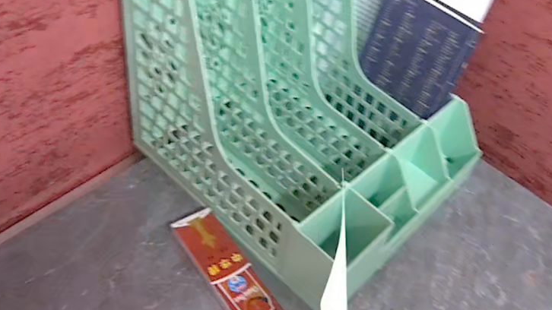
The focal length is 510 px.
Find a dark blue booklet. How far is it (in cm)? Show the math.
Location: (420, 46)
Edge pixels: (372, 25), (460, 76)
Size in the image = √((460 − 372)² + (76 − 25)²) = 102 px
Physical size ≈ 12.9 cm
Distance from the camera = focal length × physical size / size in the image = 510 × 12.9 / 102 = 64.5 cm
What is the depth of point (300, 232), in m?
0.493
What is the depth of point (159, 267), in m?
0.539
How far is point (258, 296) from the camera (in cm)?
52.5
